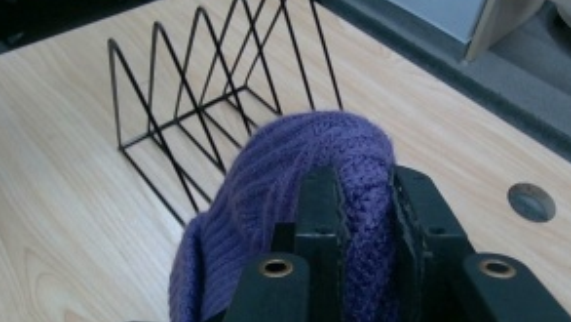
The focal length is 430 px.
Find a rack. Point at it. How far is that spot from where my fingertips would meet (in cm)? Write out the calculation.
Where the fingertips would meet: pixel (360, 198), depth ~ 11.2 cm
Rack: pixel (193, 110), depth ~ 46.8 cm
Forward = object depth - fingertip depth = 46.8 - 11.2 = 35.6 cm
Right of the fingertips ~ -15.5 cm
Down from the fingertips ~ -7.6 cm
Total distance = sqrt(forward**2 + right**2 + down**2) = sqrt(35.6**2 + (-15.5)**2 + (-7.6)**2) = 39.6 cm
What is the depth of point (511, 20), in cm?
161.9
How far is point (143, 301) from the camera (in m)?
0.33
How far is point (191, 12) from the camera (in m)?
0.59
